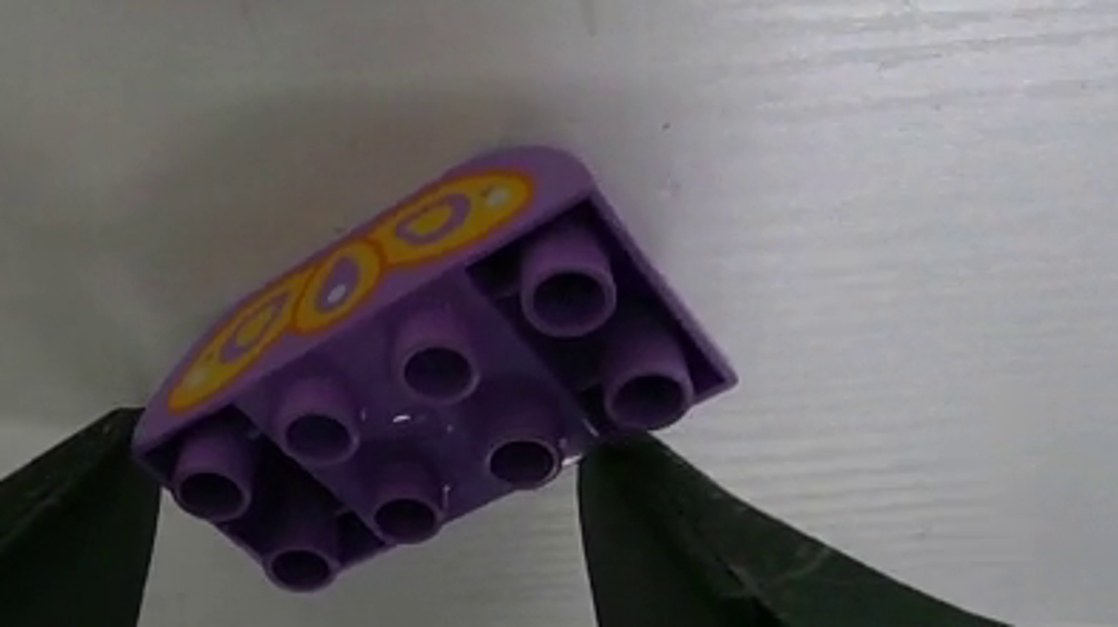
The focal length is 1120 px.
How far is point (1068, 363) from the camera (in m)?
0.141
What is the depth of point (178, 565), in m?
0.171
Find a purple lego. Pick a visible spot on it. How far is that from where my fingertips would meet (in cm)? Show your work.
Where the fingertips would meet: pixel (360, 434), depth ≈ 14.9 cm
Purple lego: pixel (412, 380), depth ≈ 10.9 cm
Forward = object depth - fingertip depth = 10.9 - 14.9 = -4.0 cm
Right of the fingertips ≈ 0.7 cm
Down from the fingertips ≈ -1.0 cm
Distance = √(forward² + right² + down²) = √((-4.0)² + 0.7² + (-1.0)²) = 4.2 cm
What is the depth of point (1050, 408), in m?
0.146
